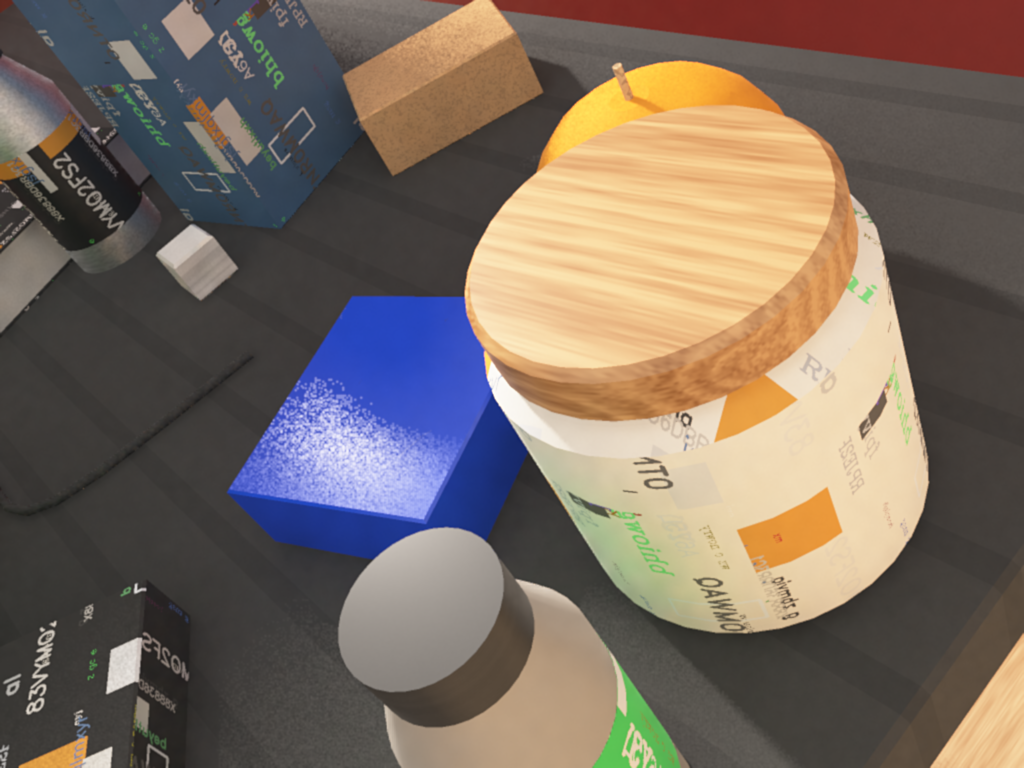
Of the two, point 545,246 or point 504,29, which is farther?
point 504,29

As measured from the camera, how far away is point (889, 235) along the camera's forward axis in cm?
31.4

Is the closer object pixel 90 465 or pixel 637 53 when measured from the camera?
pixel 90 465

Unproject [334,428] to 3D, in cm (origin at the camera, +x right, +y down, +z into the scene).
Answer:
(-5.3, 1.3, 31.3)

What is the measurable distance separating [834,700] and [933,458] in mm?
68

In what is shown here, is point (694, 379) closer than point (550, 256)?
Yes

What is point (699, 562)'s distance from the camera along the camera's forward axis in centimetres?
22.2

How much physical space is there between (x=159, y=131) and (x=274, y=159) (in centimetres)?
5.0

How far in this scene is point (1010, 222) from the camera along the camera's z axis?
298 mm

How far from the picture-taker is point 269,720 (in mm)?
288

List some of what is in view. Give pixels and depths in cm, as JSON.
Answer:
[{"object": "box", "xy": [385, 434], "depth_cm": 30.2}, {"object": "cube", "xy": [197, 261], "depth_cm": 44.2}]

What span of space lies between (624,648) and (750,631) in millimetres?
33

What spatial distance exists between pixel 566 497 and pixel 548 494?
0.070 metres

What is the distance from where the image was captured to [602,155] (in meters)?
0.233

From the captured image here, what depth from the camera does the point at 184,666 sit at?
310mm

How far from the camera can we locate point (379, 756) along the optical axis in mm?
266

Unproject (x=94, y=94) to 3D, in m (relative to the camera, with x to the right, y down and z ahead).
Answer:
(-0.181, -0.125, 0.455)

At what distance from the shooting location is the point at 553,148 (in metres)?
0.294
